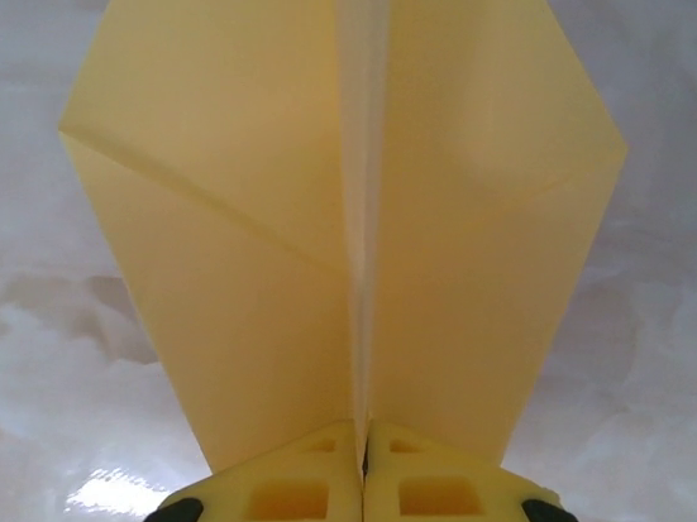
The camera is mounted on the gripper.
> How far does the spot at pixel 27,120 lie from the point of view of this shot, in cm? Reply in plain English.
The camera is 12.1 centimeters from the spot at pixel 27,120.
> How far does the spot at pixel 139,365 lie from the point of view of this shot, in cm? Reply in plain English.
The camera is 12.3 centimeters from the spot at pixel 139,365.
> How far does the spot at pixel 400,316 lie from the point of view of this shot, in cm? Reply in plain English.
The camera is 12.1 centimeters from the spot at pixel 400,316.
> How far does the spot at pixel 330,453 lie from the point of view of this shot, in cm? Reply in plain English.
The camera is 7.7 centimeters from the spot at pixel 330,453.
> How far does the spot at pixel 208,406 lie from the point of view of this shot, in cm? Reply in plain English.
The camera is 12.1 centimeters from the spot at pixel 208,406.
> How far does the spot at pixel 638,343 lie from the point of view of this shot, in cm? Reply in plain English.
The camera is 12.4 centimeters from the spot at pixel 638,343.
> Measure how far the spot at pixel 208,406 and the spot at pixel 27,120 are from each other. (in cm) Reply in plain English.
Estimated: 8.2 centimeters.
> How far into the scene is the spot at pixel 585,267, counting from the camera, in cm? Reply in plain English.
Close to 12.3 centimeters.
